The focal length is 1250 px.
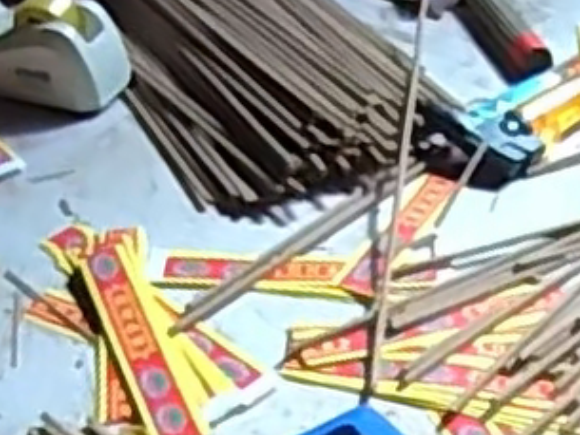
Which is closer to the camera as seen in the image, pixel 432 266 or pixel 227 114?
pixel 432 266

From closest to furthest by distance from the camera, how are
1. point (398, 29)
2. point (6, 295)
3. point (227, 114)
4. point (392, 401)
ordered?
point (392, 401), point (6, 295), point (227, 114), point (398, 29)

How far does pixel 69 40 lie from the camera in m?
0.785

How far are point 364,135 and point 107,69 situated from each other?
180 mm

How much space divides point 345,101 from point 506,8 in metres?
0.194

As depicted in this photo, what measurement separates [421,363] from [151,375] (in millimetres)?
131

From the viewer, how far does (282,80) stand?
0.762 meters

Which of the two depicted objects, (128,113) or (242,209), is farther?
(128,113)

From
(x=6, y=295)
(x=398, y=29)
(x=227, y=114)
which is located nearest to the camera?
(x=6, y=295)

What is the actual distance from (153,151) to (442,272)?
20.3 centimetres

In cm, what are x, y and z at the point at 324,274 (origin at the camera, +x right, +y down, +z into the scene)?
(1.8, 3.1, 67.3)

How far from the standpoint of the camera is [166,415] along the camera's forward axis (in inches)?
23.01

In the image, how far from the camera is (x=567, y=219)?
2.309 ft

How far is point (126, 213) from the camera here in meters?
0.723

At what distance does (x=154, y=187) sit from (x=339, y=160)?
110 millimetres

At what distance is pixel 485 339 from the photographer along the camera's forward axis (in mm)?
624

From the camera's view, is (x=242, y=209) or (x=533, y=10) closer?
(x=242, y=209)

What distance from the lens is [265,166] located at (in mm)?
722

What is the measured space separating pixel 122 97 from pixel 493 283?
0.284m

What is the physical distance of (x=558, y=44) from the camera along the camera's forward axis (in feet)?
2.813

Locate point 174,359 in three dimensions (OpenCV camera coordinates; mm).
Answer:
(-57, 70, 618)

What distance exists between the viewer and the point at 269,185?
0.716 metres

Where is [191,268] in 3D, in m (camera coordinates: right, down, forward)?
(-0.053, 0.027, 0.676)
